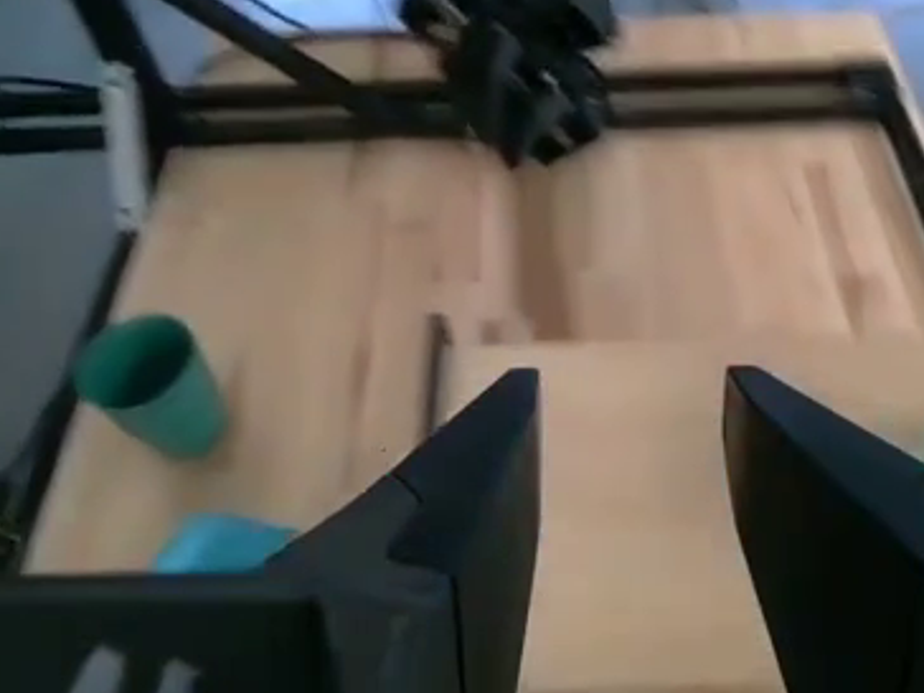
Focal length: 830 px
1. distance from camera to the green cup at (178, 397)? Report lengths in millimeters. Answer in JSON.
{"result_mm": 554}
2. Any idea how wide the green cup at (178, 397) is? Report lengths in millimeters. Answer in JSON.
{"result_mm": 76}
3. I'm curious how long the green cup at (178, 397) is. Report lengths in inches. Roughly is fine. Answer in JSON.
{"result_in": 4}
